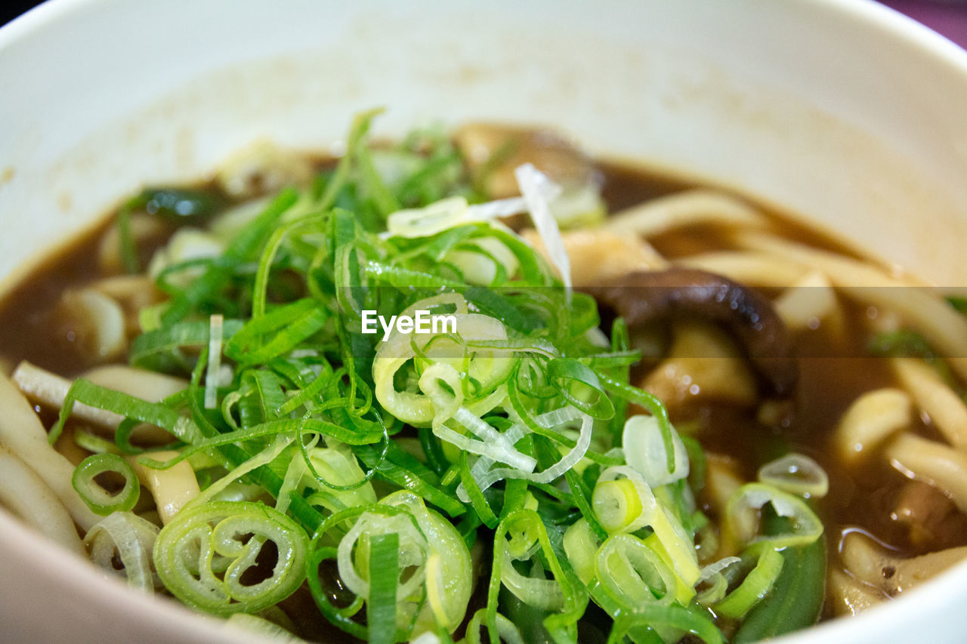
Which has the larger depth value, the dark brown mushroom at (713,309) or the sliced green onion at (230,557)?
The dark brown mushroom
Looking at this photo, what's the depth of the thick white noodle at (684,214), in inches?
9.8in
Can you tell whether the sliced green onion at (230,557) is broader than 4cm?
No
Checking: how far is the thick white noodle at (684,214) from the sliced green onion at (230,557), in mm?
127mm
